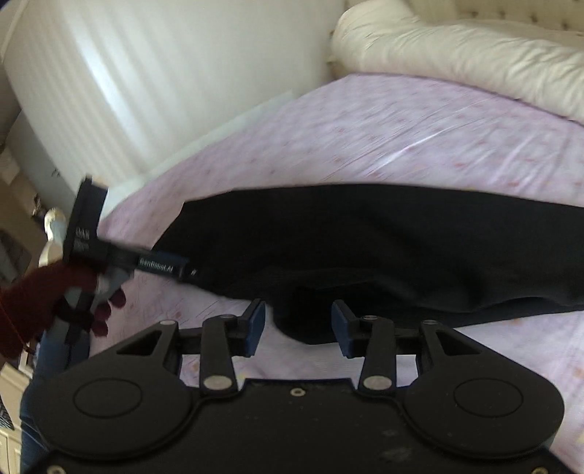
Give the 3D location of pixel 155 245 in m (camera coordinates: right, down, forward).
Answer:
(-0.262, 0.001, 0.448)

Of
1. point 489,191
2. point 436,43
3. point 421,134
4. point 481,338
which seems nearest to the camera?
point 481,338

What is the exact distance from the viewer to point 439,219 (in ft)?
0.88

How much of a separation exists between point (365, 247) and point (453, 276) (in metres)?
0.10

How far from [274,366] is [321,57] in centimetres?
172.0

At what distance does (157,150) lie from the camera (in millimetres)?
1306

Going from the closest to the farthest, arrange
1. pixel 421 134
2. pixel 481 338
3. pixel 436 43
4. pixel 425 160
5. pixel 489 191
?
pixel 481 338 → pixel 489 191 → pixel 425 160 → pixel 421 134 → pixel 436 43

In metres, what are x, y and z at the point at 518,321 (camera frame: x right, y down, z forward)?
(0.182, 0.064, 0.174)

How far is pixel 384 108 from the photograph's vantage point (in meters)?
0.54

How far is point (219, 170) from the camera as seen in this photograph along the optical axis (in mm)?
598

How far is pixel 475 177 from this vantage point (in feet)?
1.00

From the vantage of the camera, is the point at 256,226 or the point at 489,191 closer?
the point at 489,191

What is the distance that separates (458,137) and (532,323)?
0.33 m

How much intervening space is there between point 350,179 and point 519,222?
9.57 inches

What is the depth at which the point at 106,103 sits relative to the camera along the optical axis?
35.90 inches

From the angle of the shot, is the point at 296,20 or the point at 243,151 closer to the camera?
the point at 243,151

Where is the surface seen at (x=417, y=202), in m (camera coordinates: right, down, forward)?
(0.134, -0.049, 0.298)

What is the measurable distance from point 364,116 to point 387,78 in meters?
0.32

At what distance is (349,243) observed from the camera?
0.966 ft

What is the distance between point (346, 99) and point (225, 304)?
62.9cm

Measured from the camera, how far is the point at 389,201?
315 millimetres

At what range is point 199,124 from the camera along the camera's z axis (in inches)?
52.90

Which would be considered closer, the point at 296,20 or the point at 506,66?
the point at 506,66
